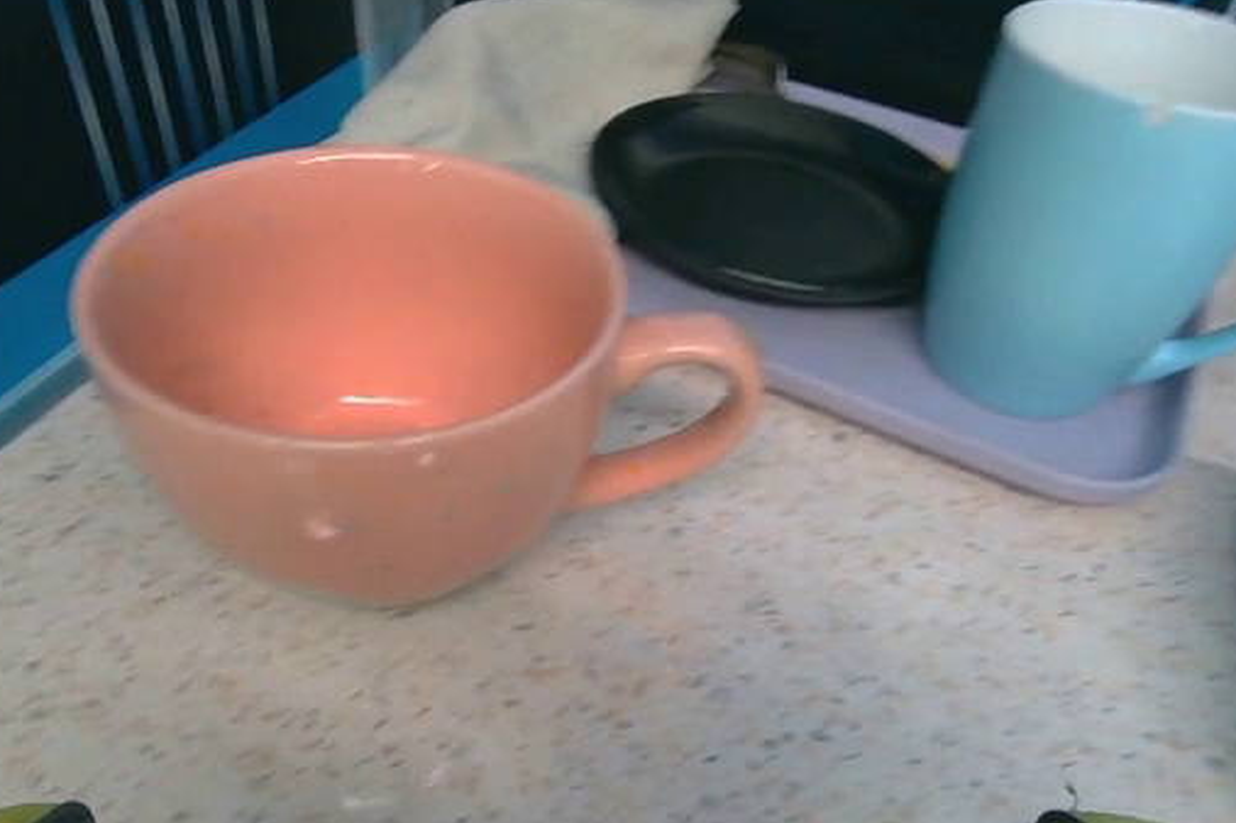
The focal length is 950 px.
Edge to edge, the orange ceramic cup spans 4 in.
